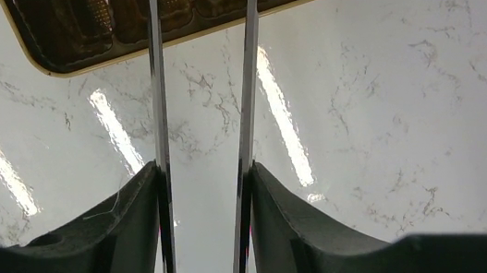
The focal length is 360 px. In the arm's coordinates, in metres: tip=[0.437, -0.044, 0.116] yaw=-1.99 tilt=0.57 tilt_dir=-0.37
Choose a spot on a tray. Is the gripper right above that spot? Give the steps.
Tray: pixel (78, 17)
Where the gripper would land: (210, 106)
Gap right in the image ≈ -0.081 m
Gap up in the image ≈ 0.060 m
Image right, in the arm's axes = (cos(yaw), sin(yaw)) = (cos(-1.99), sin(-1.99)) = (-0.407, -0.913)
Image up, in the arm's axes = (-sin(yaw), cos(yaw)) = (0.913, -0.407)
Move = gap right · image right + gap up · image up = -0.081 · (-0.407, -0.913) + 0.060 · (0.913, -0.407) = (0.088, 0.050) m
Goal = tip + move = (0.437, -0.044) + (0.088, 0.050) = (0.525, 0.006) m
Distance to move = √(0.088² + 0.050²) = 0.101 m
Lined up (within 0.02 m)? 0.101 ≥ 0.02, so no
